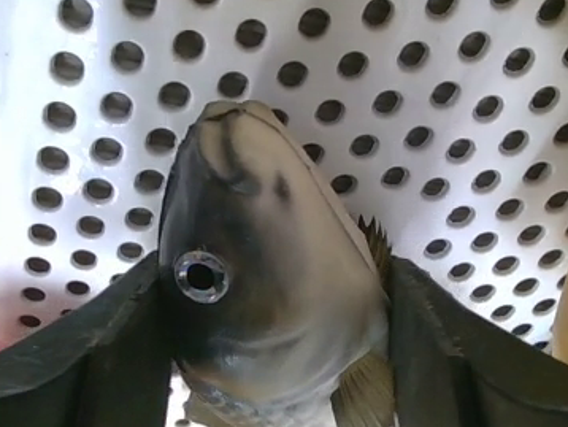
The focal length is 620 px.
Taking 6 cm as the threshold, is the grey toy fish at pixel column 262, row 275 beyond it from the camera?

Yes

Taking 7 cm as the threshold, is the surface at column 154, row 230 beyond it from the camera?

Yes

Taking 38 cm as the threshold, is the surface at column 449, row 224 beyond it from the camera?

No

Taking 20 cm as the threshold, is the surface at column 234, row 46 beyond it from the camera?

No

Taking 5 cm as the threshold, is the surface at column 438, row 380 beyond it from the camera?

Yes

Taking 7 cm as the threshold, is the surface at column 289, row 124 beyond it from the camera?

Yes

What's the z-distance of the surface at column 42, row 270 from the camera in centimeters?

16.3

